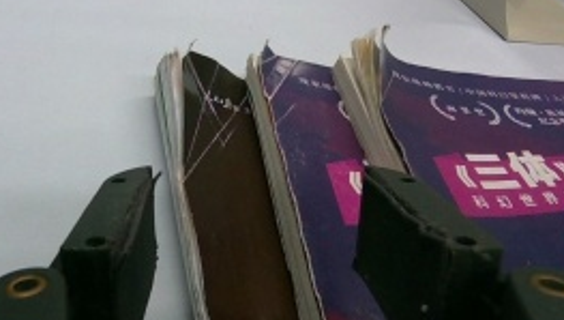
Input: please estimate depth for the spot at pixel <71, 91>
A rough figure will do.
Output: around 18 centimetres
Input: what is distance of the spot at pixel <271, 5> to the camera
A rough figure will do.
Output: around 27 centimetres
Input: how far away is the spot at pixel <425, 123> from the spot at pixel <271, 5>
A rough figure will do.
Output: around 13 centimetres
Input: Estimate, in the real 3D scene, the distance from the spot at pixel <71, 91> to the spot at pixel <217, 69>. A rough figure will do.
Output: around 6 centimetres
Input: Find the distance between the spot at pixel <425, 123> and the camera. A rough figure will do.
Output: around 17 centimetres
